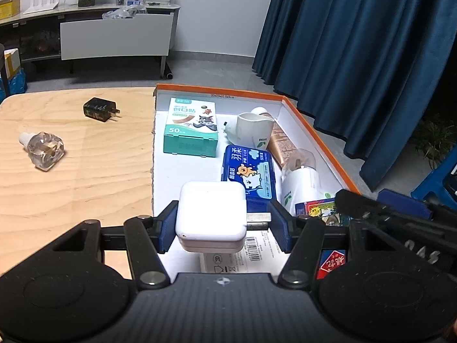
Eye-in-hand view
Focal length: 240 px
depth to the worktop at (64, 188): 23.4 centimeters
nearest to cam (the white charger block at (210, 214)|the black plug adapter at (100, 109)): the white charger block
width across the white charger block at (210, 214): 3.8 centimeters
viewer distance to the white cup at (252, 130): 30.7 centimeters
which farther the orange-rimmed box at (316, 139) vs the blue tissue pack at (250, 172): the orange-rimmed box
